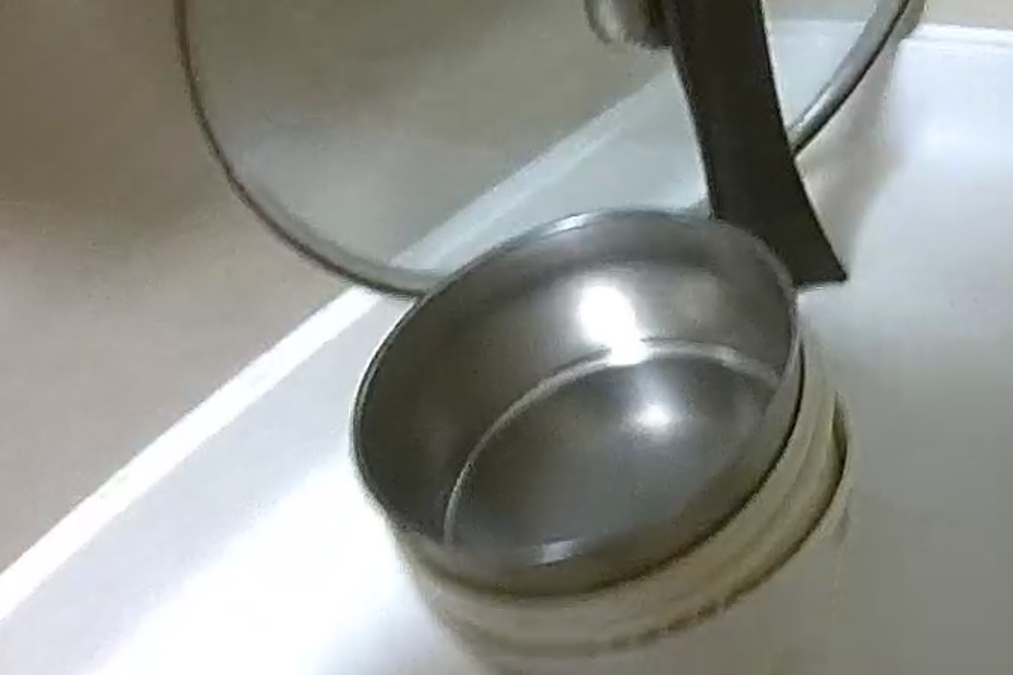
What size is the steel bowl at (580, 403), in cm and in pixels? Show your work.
Actual size ~ 11.2 cm
Edge pixels: (373, 498), (796, 308)
Size in pixels = sqrt((796 - 373)**2 + (498 - 308)**2) = 464 px
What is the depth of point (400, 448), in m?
0.28
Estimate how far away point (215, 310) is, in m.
0.41
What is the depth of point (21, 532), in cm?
37.1
